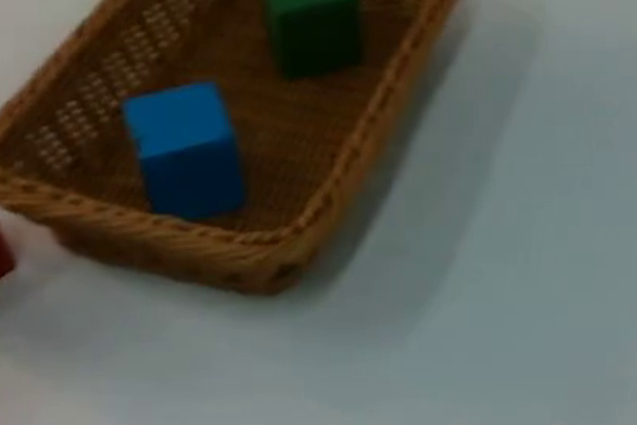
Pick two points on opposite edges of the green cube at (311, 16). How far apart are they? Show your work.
Physical span ≈ 5.5 cm
Edges: (266, 24), (357, 9)
Apparent span = √((357 - 266)² + (24 - 9)²) = 92 px
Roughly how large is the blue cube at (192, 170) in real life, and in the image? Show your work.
Physical span ≈ 6.8 cm
Edges: (168, 90), (206, 215)
Apparent span = √((206 - 168)² + (215 - 90)²) = 131 px
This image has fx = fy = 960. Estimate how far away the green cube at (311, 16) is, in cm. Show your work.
Distance from the camera = focal length · physical span / apparent span = 960 · 5.5 / 92 = 57.4 cm
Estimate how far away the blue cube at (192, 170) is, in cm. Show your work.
Distance from the camera = focal length · physical span / apparent span = 960 · 6.8 / 131 = 49.8 cm
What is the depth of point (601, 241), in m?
0.510
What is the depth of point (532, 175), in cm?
54.5
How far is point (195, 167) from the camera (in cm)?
49.0
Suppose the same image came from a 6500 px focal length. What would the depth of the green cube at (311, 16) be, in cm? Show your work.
Distance from the camera = focal length · physical span / apparent span = 6500 · 5.5 / 92 = 388.6 cm
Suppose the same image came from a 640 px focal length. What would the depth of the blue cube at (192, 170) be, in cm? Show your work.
Distance from the camera = focal length · physical span / apparent span = 640 · 6.8 / 131 = 33.2 cm
